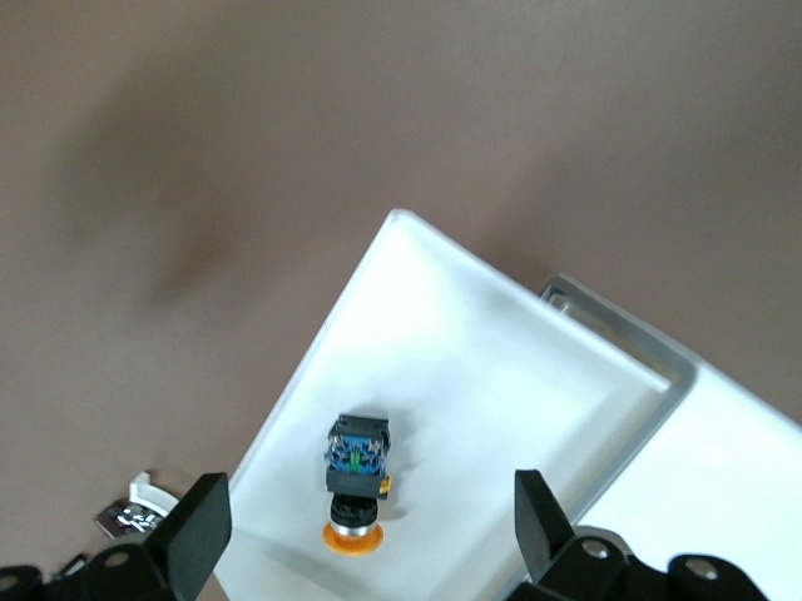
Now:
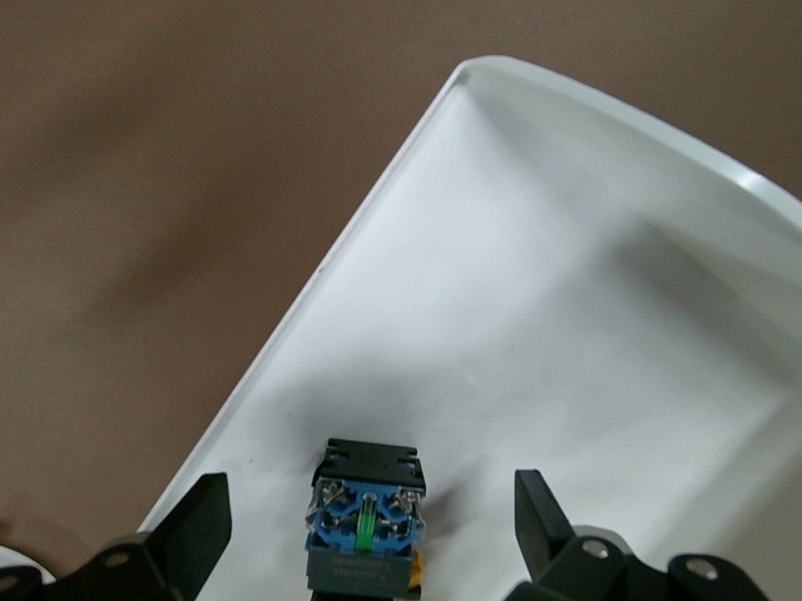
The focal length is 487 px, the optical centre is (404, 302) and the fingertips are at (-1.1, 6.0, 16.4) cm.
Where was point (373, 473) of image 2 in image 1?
[358, 432]
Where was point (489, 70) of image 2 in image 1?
[406, 216]
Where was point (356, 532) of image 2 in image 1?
[350, 463]
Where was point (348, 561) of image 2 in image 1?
[346, 478]
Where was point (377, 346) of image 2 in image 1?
[363, 362]
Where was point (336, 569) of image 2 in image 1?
[340, 481]
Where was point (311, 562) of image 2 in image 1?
[327, 478]
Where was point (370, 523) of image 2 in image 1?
[357, 458]
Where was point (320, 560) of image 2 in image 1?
[332, 477]
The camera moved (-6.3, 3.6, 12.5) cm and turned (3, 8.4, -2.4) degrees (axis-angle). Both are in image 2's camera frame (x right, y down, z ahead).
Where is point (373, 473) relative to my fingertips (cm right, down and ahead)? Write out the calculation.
Match in image 1: (358, 432)
Lens distortion: small
With the camera's turn undone = (358, 432) rotated by (-3, -8.4, 2.4) degrees = (277, 460)
Shift in x = 277 - 373 = -96 px
Pixels from centre = 277 - 404 = -127 px
Depth = (focal length · move right - pixels from centre · move ahead) / shift = (487 · (-6.3) - (-127) · 12.5) / (-96) = (-3068.1 - (-1587.5)) / (-96) = -1480.6 / (-96) = 15.4 cm
Right of the camera = (x - centre x) · depth / focal length = (373 - 404) · 15.4 / 487 = -1.0 cm
Down from the camera = (y - centre y) · depth / focal length = (473 - 302) · 15.4 / 487 = 5.4 cm
From the fingertips = (right, down, depth) - fingertips = (-1.0, 5.4, 15.4) - (-1.1, 6.0, 16.4) = (0.1, -0.6, -1.0) cm
Between the fingers? yes
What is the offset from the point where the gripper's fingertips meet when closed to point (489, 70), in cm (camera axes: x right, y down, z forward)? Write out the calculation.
Match in image 1: (406, 216)
Lens distortion: small
With the camera's turn undone = (406, 216) rotated by (-3, -8.4, 2.4) degrees = (337, 240)
Shift in y = 240 - 70 = 170 px
Pixels from centre = 240 - 302 = -62 px
Depth = (focal length · move down - pixels from centre · move ahead) / shift = (487 · 3.6 - (-62) · 12.5) / 170 = (1753.2 - (-775)) / 170 = 2528.2 / 170 = 14.9 cm
Right of the camera = (x - centre x) · depth / focal length = (489 - 404) · 14.9 / 487 = 2.6 cm
Down from the camera = (y - centre y) · depth / focal length = (70 - 302) · 14.9 / 487 = -7.1 cm
From the fingertips = (right, down, depth) - fingertips = (2.6, -7.1, 14.9) - (-1.1, 6.0, 16.4) = (3.7, -13.1, -1.5) cm
Between the fingers? no
